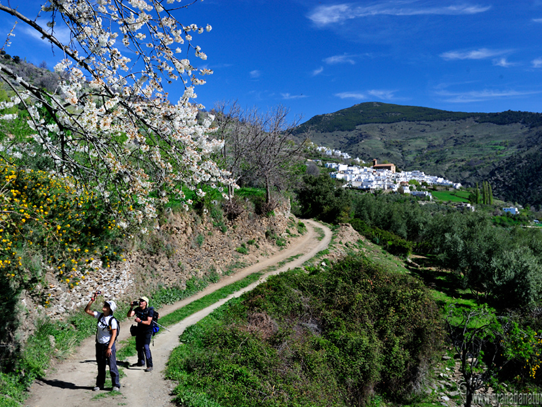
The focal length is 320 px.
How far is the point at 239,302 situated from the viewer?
11.1 m

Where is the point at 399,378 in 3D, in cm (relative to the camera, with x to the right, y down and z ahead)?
(434, 593, 1092)

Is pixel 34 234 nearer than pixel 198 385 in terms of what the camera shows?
No

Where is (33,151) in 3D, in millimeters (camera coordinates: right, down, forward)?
(-3609, -783, 4911)

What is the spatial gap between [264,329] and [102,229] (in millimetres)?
5558

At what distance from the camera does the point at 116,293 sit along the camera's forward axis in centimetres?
973

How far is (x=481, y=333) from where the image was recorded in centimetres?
937

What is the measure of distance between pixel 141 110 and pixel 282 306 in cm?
807

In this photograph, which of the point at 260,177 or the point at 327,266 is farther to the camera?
the point at 260,177

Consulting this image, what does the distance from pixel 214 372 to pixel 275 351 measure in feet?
6.22

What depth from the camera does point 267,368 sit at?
298 inches

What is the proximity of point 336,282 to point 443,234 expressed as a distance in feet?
89.7

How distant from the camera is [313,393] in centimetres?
753

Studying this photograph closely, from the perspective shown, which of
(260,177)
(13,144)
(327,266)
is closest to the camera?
(13,144)

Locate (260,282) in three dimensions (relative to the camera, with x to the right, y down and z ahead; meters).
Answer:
(-0.46, 3.39, 13.89)

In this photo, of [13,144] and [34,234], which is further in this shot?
[34,234]

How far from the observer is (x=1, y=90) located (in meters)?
22.6

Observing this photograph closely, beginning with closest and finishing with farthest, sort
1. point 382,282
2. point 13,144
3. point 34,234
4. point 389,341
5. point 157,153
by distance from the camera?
point 157,153 → point 13,144 → point 34,234 → point 389,341 → point 382,282

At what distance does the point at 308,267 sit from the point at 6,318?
12076 millimetres

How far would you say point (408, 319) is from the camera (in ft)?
38.2

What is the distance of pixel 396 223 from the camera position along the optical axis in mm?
42477

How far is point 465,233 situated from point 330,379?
91.5ft

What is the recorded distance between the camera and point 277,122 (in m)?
19.6
